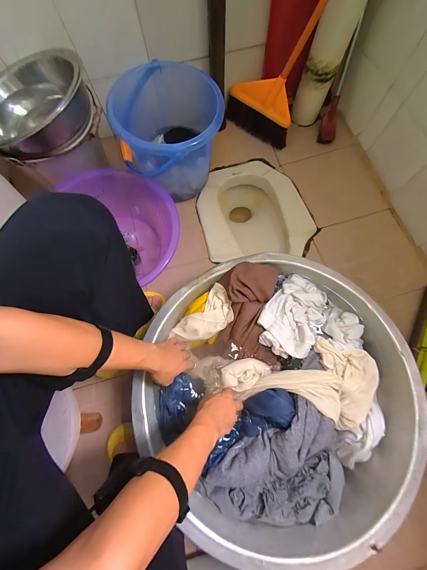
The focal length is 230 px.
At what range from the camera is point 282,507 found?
485mm

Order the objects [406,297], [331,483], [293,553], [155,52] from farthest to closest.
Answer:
[155,52] → [406,297] → [331,483] → [293,553]

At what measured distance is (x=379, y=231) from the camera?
77.3 centimetres

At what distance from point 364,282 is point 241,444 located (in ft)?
1.965

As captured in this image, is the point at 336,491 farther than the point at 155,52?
No

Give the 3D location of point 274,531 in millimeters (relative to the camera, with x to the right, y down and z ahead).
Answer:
(123, 496, 471)

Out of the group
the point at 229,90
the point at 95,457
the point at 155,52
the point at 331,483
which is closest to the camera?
the point at 331,483

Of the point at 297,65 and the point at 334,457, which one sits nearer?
the point at 334,457

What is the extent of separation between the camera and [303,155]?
90.8 centimetres

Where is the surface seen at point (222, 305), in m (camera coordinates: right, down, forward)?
(0.023, 0.054, 0.607)

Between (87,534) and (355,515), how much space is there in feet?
1.676

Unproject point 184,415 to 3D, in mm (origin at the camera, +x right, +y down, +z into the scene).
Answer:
(-66, 296, 532)

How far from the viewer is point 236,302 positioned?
0.587 metres

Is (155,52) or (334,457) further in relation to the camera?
(155,52)

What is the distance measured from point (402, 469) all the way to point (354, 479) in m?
0.107

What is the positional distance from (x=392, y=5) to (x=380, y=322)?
0.827 m

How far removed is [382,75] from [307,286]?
27.43 inches

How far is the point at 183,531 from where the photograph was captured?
433mm

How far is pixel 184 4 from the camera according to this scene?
0.575 meters

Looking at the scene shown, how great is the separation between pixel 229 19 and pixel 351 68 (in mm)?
436

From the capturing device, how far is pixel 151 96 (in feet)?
2.417

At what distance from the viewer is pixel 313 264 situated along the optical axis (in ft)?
2.091

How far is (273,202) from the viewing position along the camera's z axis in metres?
0.969
